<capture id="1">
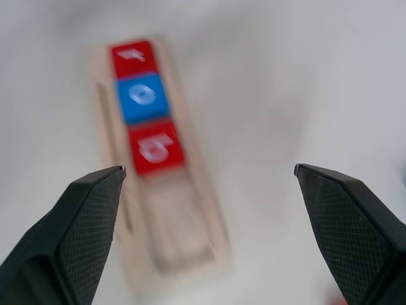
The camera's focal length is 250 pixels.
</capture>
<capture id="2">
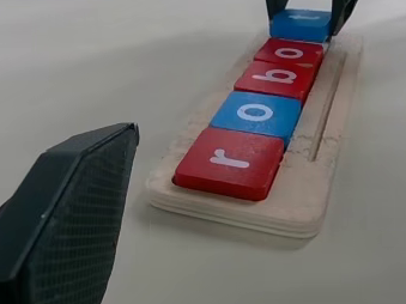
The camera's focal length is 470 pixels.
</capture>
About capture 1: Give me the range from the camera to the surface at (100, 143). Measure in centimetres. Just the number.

15.6

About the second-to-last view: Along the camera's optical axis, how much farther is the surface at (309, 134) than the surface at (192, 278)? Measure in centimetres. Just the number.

3.2

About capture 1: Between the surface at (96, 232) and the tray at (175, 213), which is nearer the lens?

surface at (96, 232)

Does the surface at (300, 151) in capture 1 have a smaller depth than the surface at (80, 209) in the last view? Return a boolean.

False

